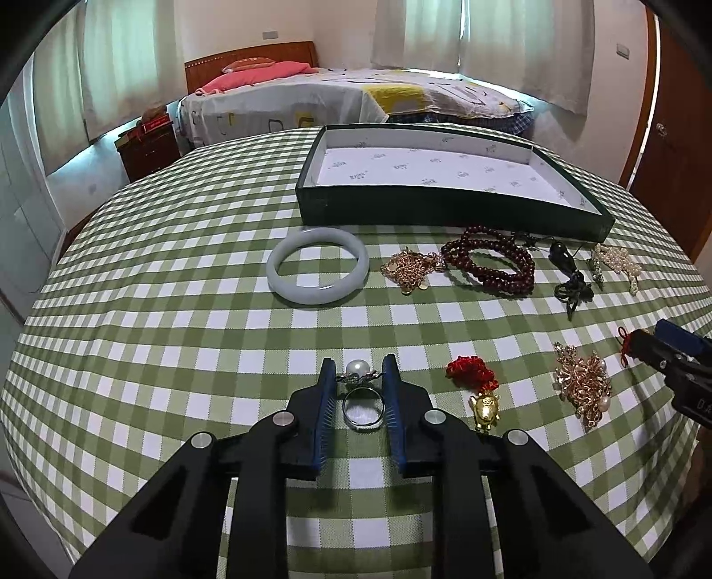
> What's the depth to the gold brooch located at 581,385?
114 millimetres
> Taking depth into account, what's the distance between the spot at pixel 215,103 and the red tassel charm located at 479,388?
1596 millimetres
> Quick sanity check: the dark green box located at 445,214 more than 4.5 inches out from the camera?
Yes
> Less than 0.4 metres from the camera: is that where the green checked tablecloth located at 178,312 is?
Yes
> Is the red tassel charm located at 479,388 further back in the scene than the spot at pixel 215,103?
No
